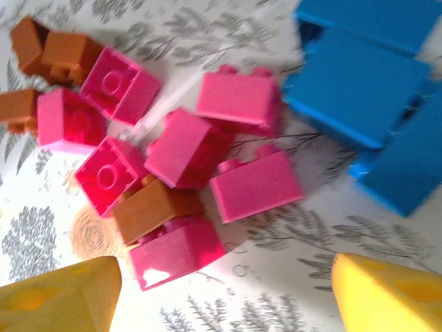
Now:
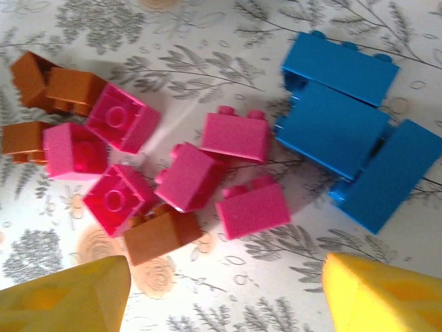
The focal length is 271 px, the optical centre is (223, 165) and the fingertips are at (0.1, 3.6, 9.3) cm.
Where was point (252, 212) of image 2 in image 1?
[253, 188]
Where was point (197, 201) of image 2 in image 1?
[192, 176]
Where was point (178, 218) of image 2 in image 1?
[171, 194]
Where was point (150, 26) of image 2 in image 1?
out of view
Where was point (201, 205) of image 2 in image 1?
[198, 182]
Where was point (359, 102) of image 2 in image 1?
[390, 50]
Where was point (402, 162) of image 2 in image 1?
out of view
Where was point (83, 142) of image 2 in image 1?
[79, 111]
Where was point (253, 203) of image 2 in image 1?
[255, 177]
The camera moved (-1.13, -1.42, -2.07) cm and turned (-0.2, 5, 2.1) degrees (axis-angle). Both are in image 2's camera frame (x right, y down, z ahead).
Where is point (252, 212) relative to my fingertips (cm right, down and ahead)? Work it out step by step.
Match in image 1: (253, 188)
Lens distortion: small
With the camera's turn undone = (253, 188) rotated by (0.2, -5, -2.1) degrees = (230, 186)
Shift in y = 186 - 212 = -26 px
Pixels from centre = 186 - 165 = 21 px
Depth = (focal length · move down - pixels from centre · move ahead) / shift = (271 · (-1.42) - 21 · (-2.07)) / (-26) = (-384.82 - (-43.47)) / (-26) = -341.35 / (-26) = 13.1 cm
Right of the camera = (x - centre x) · depth / focal length = (252 - 223) · 13.1 / 271 = 1.4 cm
Down from the camera = (y - centre y) · depth / focal length = (212 - 165) · 13.1 / 271 = 2.3 cm
From the fingertips = (right, down, depth) - fingertips = (1.4, 2.3, 13.1) - (0.1, 3.6, 9.3) = (1.3, -1.3, 3.8) cm
Would closing now pinch that exact spot? no
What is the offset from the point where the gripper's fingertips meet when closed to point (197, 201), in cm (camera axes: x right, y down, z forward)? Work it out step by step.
Match in image 1: (192, 176)
Lens distortion: small
With the camera's turn undone = (192, 176) rotated by (0.2, -5, -2.1) degrees = (168, 177)
Shift in x = 168 - 197 = -29 px
Pixels from centre = 168 - 223 = -55 px
Depth = (focal length · move right - pixels from centre · move ahead) / shift = (271 · (-1.13) - (-55) · (-2.07)) / (-29) = (-306.23 - 113.85) / (-29) = -420.08 / (-29) = 14.5 cm
Right of the camera = (x - centre x) · depth / focal length = (197 - 223) · 14.5 / 271 = -1.4 cm
Down from the camera = (y - centre y) · depth / focal length = (201 - 165) · 14.5 / 271 = 1.9 cm
From the fingertips = (right, down, depth) - fingertips = (-1.4, 1.9, 14.5) - (0.1, 3.6, 9.3) = (-1.5, -1.7, 5.2) cm
Would closing now pinch that exact spot? no
